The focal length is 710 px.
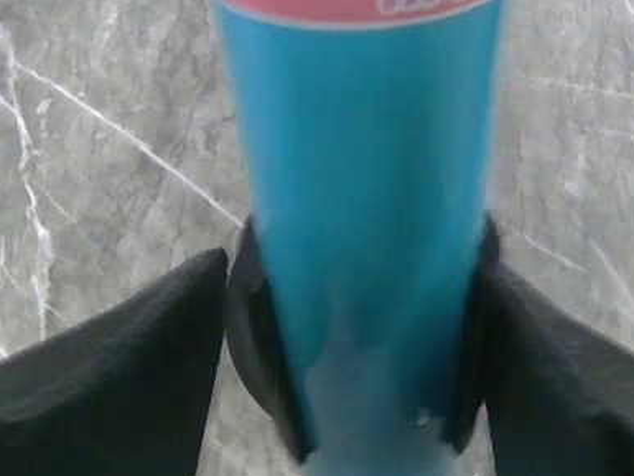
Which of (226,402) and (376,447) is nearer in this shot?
(376,447)

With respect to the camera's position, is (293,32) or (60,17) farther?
(60,17)

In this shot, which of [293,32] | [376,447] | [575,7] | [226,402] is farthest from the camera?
[575,7]

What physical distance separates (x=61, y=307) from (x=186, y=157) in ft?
0.282

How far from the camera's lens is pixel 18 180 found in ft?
1.118

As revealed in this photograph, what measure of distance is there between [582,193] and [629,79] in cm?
7.1

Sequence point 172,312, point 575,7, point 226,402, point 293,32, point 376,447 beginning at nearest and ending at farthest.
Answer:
point 293,32 → point 172,312 → point 376,447 → point 226,402 → point 575,7

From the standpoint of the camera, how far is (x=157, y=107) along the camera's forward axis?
13.81 inches

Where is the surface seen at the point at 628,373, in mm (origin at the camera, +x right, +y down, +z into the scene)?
(38, 17, 86)

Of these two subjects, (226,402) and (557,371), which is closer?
(557,371)

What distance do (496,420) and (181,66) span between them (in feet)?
0.923

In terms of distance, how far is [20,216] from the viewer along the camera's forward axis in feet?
1.098

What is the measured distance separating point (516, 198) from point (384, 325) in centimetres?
22.9

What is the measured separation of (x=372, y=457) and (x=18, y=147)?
10.71 inches

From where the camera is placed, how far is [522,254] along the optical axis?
1.034 feet

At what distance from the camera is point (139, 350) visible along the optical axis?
0.324 ft

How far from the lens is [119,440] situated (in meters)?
0.093

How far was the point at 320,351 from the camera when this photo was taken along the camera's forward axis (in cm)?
12.1

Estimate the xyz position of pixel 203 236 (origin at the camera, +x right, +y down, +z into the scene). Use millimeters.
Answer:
(-50, -1, 326)

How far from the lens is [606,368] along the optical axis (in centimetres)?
8.7

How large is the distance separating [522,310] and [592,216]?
0.232 meters

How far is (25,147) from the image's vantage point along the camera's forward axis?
34.6 centimetres

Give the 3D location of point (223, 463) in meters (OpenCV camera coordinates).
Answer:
(-0.036, 0.089, 0.293)
